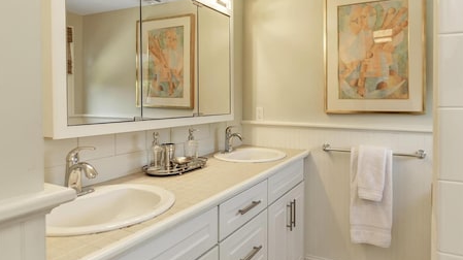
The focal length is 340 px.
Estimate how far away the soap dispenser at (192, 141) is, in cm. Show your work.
Edges: (191, 127), (191, 159)
Real size ≈ 18.9 cm
Size in the image = 159 - 127 = 32 px
Depth = focal length · real size / size in the image = 340 · 18.9 / 32 = 200.8 cm
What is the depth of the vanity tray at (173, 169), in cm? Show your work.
Edges: (143, 172), (206, 163)
Real size ≈ 32.8 cm
Size in the image = √((206 - 143)² + (172 - 163)²) = 64 px
Depth = focal length · real size / size in the image = 340 · 32.8 / 64 = 174.2 cm
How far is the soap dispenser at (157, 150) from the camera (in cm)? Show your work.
Edges: (158, 132), (158, 169)
Real size ≈ 19.5 cm
Size in the image = 169 - 132 = 37 px
Depth = focal length · real size / size in the image = 340 · 19.5 / 37 = 179.2 cm
